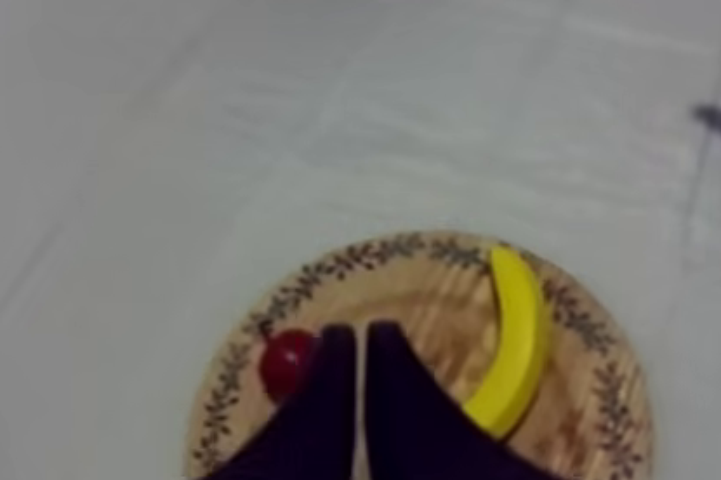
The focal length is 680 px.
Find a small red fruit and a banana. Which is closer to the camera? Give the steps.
Small red fruit: at (287, 345), depth ~ 46.9 cm
Banana: at (502, 397), depth ~ 42.0 cm
Depths: 42.0 < 46.9
Closer: banana
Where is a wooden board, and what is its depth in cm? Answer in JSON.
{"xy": [409, 277], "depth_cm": 52.6}
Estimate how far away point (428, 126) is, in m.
0.614
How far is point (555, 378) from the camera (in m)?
0.448
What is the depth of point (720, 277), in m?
0.443
